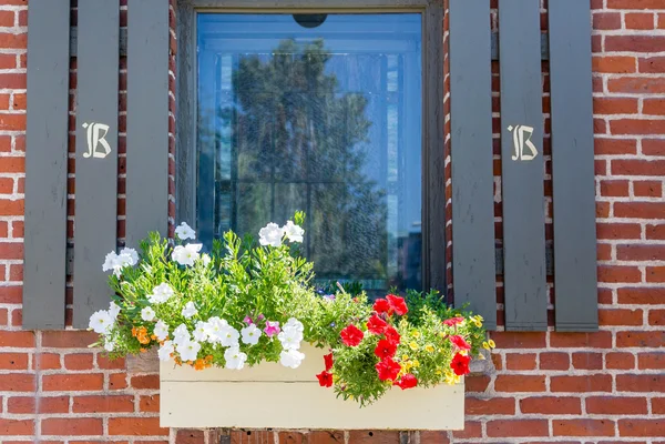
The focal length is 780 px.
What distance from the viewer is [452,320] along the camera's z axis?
2.60m

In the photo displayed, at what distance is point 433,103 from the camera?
3.14 meters

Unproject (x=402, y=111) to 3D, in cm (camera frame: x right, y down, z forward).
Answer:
(29, -45, 319)

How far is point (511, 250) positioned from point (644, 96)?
0.79m

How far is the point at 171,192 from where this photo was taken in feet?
9.72

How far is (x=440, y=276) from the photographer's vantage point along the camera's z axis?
3064 millimetres

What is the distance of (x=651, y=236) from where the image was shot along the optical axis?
2900 mm

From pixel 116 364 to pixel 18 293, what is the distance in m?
0.45

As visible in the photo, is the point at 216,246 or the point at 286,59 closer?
the point at 216,246

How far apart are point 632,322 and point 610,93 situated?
2.81 feet

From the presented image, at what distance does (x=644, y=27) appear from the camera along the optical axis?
2961 mm

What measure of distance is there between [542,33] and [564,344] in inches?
46.0

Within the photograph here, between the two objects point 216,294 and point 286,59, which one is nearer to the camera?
point 216,294

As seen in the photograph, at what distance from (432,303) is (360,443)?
0.59 m

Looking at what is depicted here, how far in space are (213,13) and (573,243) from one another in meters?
1.69

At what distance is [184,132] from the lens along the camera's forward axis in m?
3.13

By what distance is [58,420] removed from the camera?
2865mm

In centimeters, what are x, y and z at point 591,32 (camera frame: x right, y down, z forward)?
(98, -71, 294)

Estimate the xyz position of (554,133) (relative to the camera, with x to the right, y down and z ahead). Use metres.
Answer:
(0.82, -0.32, 2.87)

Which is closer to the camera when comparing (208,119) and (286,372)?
(286,372)

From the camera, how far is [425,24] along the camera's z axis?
3.16 metres
